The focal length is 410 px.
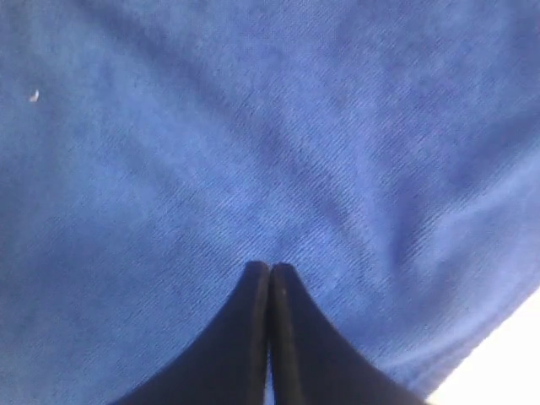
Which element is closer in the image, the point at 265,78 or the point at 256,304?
the point at 256,304

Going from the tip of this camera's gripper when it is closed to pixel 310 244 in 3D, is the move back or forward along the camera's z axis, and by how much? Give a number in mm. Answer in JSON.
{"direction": "forward", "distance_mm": 39}

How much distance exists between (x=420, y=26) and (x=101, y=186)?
0.455 feet

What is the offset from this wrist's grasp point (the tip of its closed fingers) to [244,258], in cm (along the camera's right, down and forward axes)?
(-0.9, -0.3, 4.3)

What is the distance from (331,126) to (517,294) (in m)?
0.09

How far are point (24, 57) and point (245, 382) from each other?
172mm

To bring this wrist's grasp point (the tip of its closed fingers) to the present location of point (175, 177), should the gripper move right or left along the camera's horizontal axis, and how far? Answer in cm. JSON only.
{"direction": "left", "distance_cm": 3.7}

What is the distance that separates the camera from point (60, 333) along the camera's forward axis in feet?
0.58

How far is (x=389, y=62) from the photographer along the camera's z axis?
15.5cm

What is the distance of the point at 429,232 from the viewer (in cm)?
15.2

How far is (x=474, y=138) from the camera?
15.1 cm

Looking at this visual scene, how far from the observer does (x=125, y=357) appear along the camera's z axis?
171 mm

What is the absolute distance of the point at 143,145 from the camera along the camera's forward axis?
16.9 cm

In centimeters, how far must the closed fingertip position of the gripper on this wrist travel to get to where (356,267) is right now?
5.0

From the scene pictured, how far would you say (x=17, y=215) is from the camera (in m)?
0.18

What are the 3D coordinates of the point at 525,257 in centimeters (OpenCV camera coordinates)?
(9.0, 2.6, 14.8)

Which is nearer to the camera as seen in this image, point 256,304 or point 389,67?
point 256,304

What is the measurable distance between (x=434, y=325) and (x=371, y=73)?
0.311 feet

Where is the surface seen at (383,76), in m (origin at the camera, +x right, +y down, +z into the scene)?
(0.043, -0.040, 0.156)

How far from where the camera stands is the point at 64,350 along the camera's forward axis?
17.5 cm

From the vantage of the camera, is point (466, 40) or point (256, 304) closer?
point (256, 304)

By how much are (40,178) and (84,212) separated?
0.02m

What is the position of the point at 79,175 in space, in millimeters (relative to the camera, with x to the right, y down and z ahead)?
(-79, -4, 174)

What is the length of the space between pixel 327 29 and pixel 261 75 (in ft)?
0.10

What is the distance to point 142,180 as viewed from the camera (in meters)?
0.17
